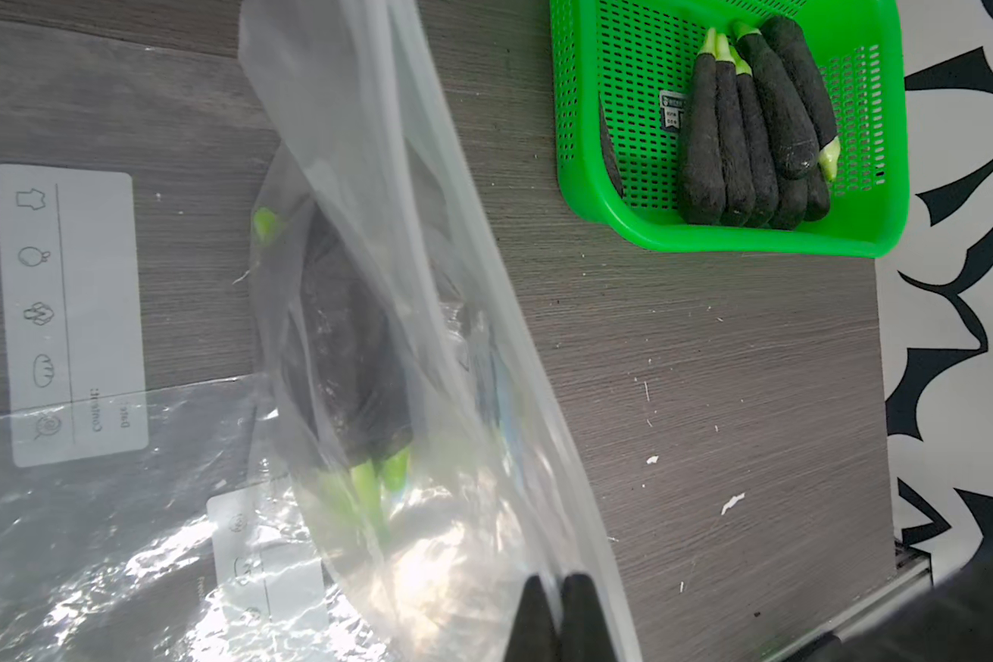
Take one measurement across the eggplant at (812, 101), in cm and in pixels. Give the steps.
Real span ≈ 14.2 cm
Edges: (775, 15), (837, 158)
Apparent span = √((837 - 775)² + (158 - 15)²) = 156 px
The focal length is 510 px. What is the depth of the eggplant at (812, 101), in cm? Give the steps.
Distance from the camera = focal length · real span / apparent span = 510 · 14.2 / 156 = 46.4 cm
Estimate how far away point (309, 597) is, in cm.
30.9
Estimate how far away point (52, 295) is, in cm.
25.5
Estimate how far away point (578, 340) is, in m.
0.411
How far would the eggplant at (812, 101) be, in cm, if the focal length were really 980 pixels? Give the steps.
Distance from the camera = focal length · real span / apparent span = 980 · 14.2 / 156 = 89.2 cm
